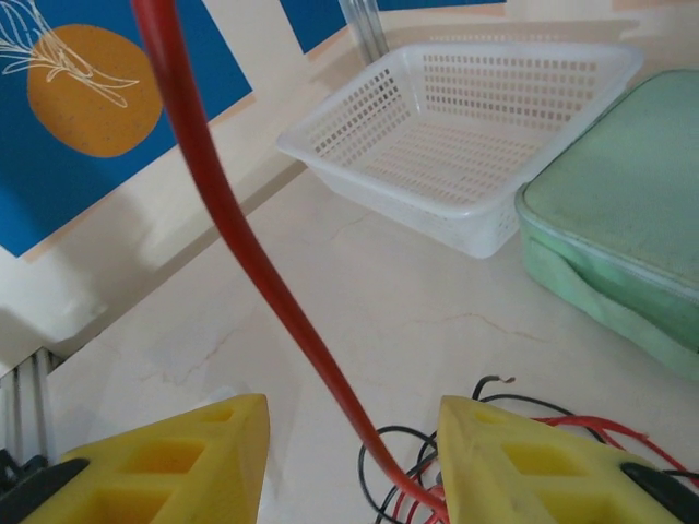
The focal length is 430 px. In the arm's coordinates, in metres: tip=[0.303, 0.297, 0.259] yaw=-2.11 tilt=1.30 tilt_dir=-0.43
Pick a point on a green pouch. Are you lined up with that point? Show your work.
Green pouch: pixel (609, 213)
Spot straight below the gripper: (353, 415)
Error right in the picture ≈ 0.137 m
Error up in the picture ≈ 0.201 m
Picture right, in the arm's axes = (cos(yaw), sin(yaw)) = (cos(-2.11), sin(-2.11)) = (-0.513, -0.858)
Picture up, in the arm's axes = (-sin(yaw), cos(yaw)) = (0.858, -0.513)
Move = error right × picture right + error up × picture up = 0.137 × (-0.513, -0.858) + 0.201 × (0.858, -0.513) = (0.102, -0.221) m
Target = tip + move = (0.303, 0.297) + (0.102, -0.221) = (0.405, 0.076) m
Distance to move = √(0.102² + (-0.221)²) = 0.243 m
Lined up (within 0.02 m)? 0.243 ≥ 0.02, so no
